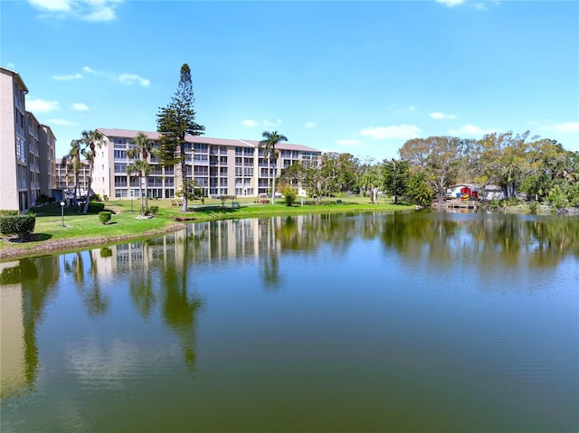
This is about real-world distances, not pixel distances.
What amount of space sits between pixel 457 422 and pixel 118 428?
26.0 feet

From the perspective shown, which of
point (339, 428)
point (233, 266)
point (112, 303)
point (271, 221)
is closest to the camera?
point (339, 428)

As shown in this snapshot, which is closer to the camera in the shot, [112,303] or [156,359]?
[156,359]

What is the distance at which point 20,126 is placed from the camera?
4419 centimetres

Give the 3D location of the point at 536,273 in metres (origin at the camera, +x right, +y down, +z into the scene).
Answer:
(15.18, 3.50, 24.83)

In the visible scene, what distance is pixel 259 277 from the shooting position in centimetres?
2375

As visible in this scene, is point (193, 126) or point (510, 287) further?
point (193, 126)

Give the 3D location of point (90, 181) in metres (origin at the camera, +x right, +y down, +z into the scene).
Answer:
(-25.27, -4.47, 51.28)

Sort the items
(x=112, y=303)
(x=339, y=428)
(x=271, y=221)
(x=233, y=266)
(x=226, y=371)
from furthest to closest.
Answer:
1. (x=271, y=221)
2. (x=233, y=266)
3. (x=112, y=303)
4. (x=226, y=371)
5. (x=339, y=428)

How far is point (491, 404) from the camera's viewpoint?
34.0 ft

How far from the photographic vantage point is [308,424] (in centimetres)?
952

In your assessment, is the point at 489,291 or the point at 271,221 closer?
the point at 489,291

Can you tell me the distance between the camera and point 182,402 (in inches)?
407

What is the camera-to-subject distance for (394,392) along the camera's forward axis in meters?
10.9

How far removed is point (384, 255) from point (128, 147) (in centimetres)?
6335

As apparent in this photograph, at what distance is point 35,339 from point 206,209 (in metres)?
49.3

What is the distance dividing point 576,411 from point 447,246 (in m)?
26.3

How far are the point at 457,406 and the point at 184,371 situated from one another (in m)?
7.57

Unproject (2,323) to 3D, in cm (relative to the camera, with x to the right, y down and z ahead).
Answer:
(-1140, 424, 1606)

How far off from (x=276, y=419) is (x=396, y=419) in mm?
2897

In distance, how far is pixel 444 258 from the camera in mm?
29391

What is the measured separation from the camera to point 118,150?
78.2 metres

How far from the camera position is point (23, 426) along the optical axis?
30.7 feet
